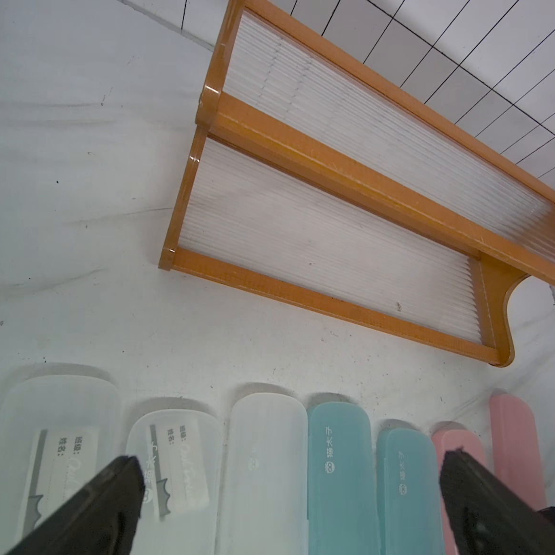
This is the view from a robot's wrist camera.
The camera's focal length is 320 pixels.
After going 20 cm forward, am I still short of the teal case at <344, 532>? no
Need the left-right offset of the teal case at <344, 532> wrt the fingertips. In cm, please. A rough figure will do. 6 cm to the right
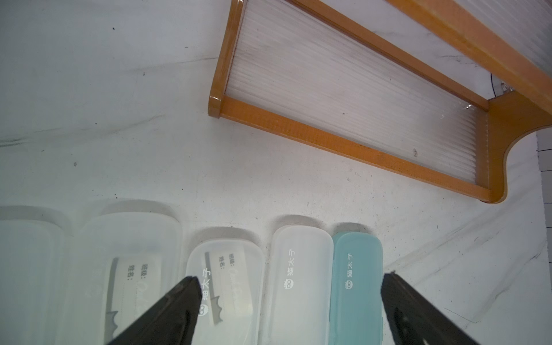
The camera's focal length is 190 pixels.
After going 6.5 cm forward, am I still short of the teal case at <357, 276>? yes
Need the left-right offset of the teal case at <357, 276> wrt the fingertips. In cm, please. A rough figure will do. 9 cm to the right
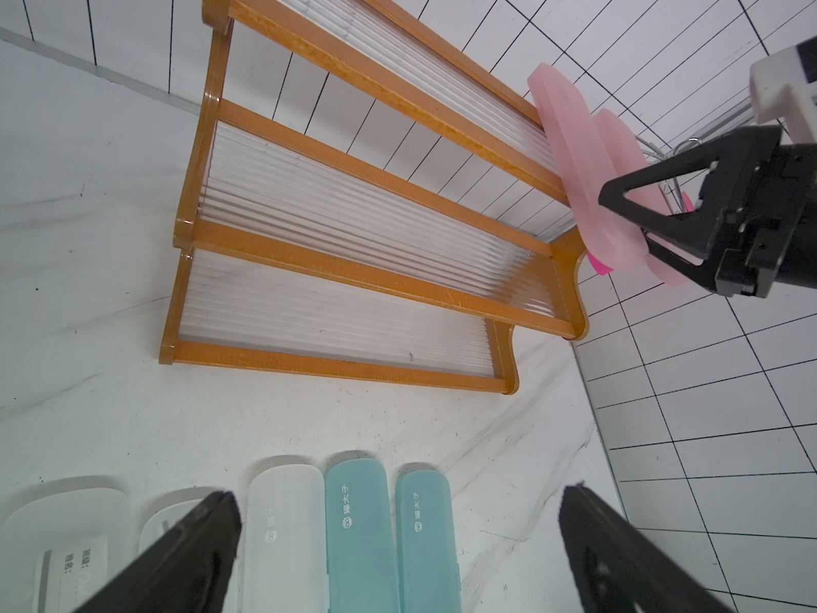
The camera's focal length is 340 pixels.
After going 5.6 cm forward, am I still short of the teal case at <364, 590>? yes
